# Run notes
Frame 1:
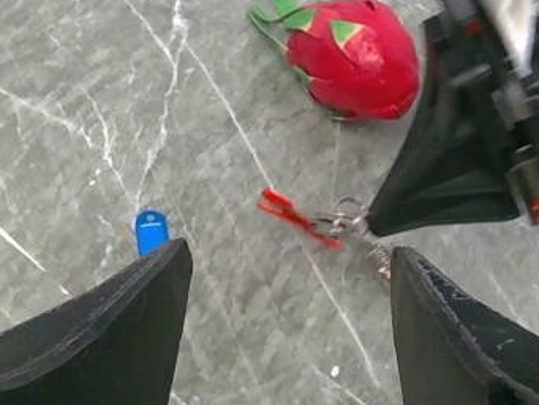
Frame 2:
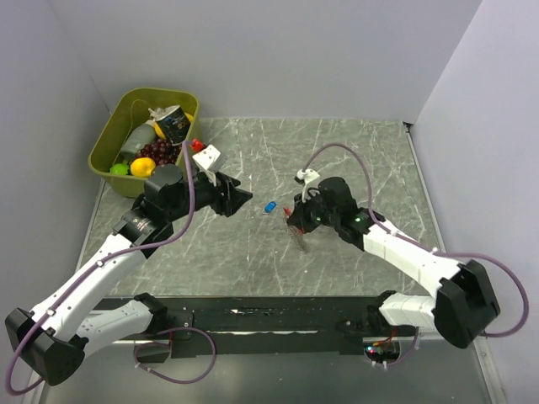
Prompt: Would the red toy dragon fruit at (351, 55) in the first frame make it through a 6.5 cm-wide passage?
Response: no

